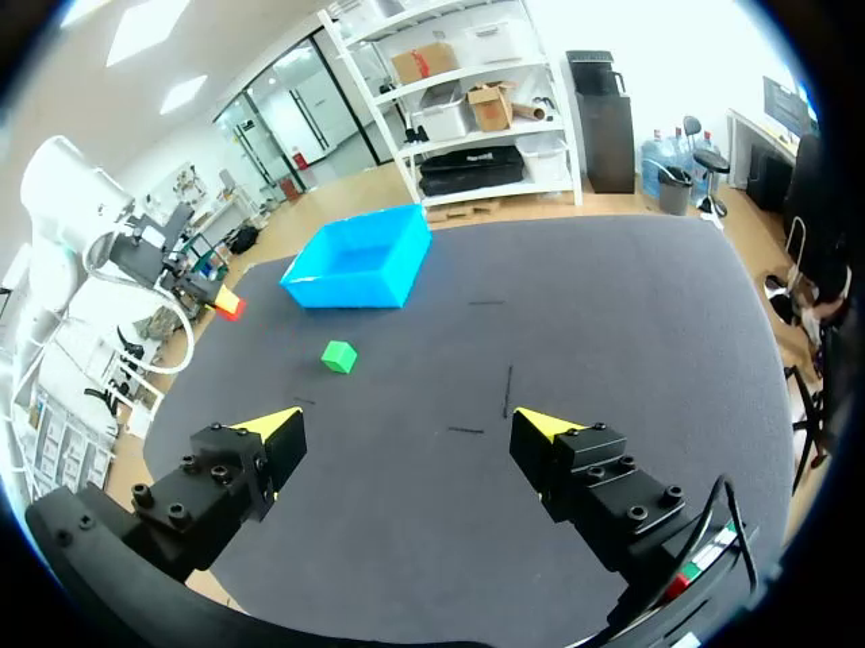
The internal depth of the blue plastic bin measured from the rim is 7 centimetres.
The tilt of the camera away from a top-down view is 43°.
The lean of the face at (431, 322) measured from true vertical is 90°.
